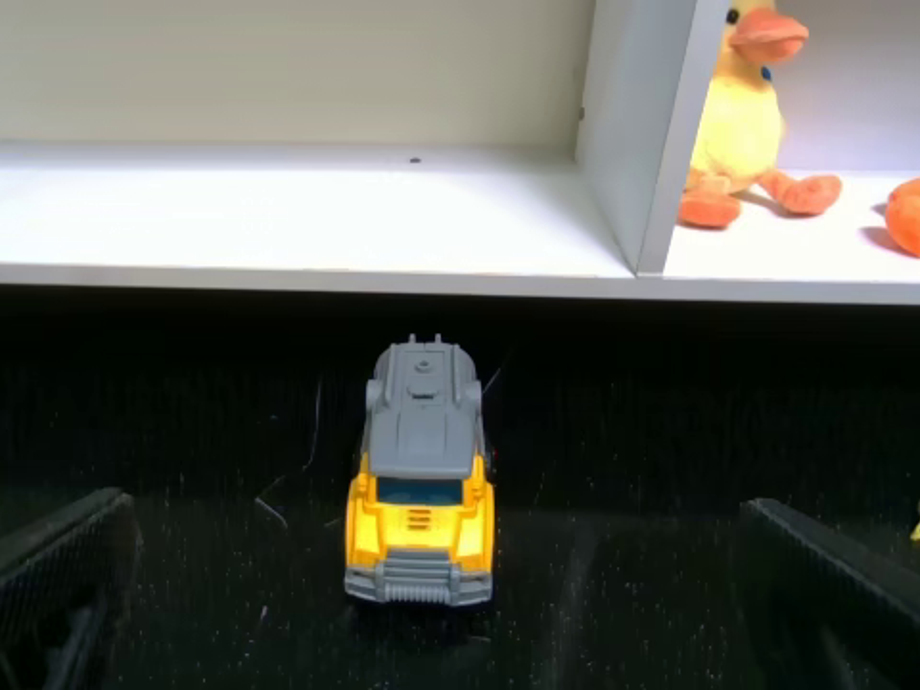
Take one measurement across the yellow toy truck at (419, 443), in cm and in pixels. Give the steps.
True size ≈ 11.0 cm
Endpoints: (419, 344), (419, 602)
Size in the image = 602 - 344 = 258 px
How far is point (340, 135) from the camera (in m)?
0.459
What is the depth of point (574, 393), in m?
0.371
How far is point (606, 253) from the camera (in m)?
0.315
